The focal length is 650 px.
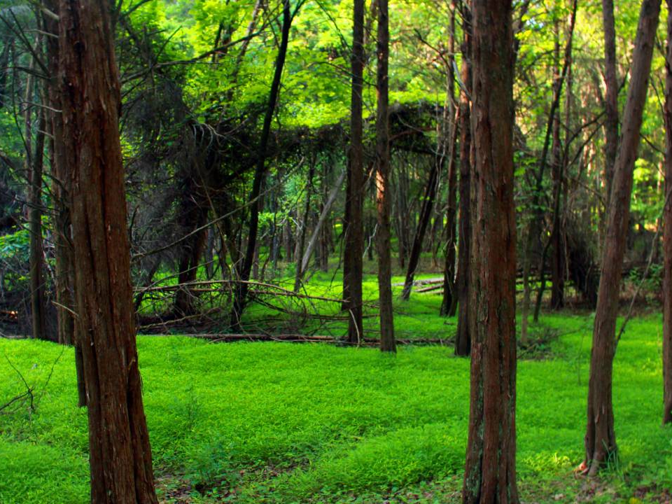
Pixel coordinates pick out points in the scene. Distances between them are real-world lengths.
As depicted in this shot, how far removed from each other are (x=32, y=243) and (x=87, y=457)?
538 centimetres

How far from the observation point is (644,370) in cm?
990

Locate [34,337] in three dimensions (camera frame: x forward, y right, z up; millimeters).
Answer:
(11006, -5188, -1476)

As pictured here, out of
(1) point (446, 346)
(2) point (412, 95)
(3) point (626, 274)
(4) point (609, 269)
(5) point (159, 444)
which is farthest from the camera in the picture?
(3) point (626, 274)

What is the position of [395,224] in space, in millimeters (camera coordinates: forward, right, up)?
(38819, 3535, 1655)

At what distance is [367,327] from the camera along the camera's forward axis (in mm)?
13130

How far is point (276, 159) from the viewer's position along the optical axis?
1432 centimetres

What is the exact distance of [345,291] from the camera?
1198cm

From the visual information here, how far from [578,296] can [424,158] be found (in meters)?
5.74

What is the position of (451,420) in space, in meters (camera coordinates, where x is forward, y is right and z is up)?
(7.17, 1.28, -1.86)

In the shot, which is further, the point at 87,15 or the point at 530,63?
the point at 530,63

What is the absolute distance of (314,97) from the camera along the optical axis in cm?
1621

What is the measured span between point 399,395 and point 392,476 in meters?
2.56

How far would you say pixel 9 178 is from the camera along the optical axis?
1295 centimetres

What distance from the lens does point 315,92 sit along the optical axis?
13.3m

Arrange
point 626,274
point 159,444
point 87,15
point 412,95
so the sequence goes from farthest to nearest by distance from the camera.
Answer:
point 626,274 > point 412,95 > point 159,444 > point 87,15

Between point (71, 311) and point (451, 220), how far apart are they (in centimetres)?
935

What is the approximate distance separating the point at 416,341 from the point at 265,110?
5664 millimetres

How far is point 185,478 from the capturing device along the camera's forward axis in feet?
19.1

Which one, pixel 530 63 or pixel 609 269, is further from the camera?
pixel 530 63

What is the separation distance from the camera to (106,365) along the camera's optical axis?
414 cm

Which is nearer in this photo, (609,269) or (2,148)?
(609,269)

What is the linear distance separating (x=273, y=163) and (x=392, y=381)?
23.3 feet
